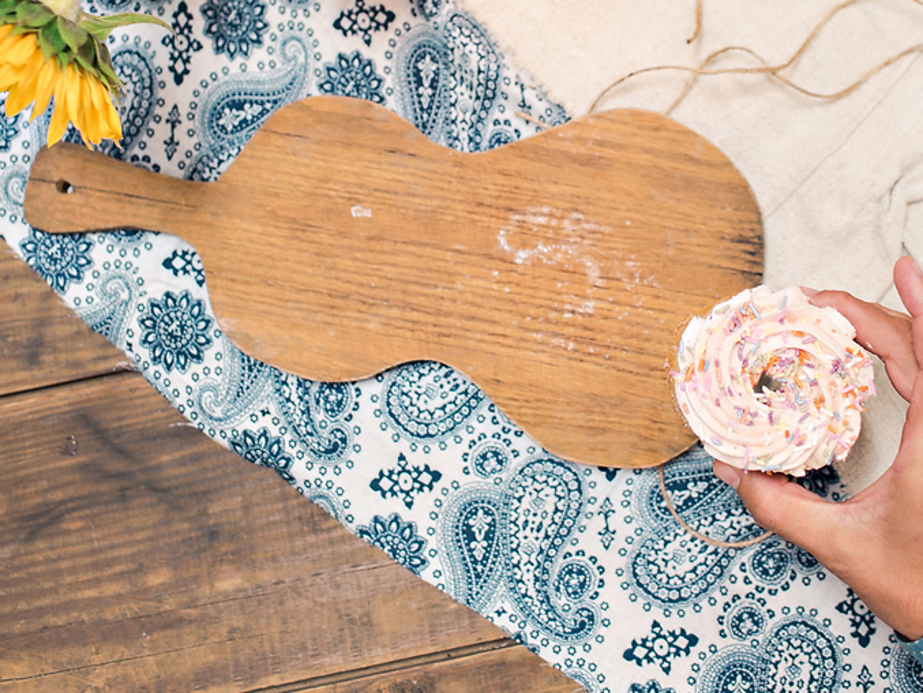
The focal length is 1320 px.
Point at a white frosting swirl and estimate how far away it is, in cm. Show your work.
Pixel: (772, 382)
Edges: (678, 345), (859, 415)
Apparent size = sqrt((859 - 678)**2 + (415 - 345)**2) = 194 px
Physical size ~ 7.9 cm
Distance = focal length * physical size / apparent size = 1320 * 7.9 / 194 = 53.8 cm
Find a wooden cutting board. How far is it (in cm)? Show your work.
Pixel: (456, 255)
Edges: (30, 195), (755, 283)
Apparent size = sqrt((755 - 30)**2 + (283 - 195)**2) = 730 px
Physical size ~ 33.5 cm
Distance = focal length * physical size / apparent size = 1320 * 33.5 / 730 = 60.6 cm
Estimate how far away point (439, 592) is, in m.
0.61
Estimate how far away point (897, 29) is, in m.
0.62
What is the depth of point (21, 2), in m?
0.49
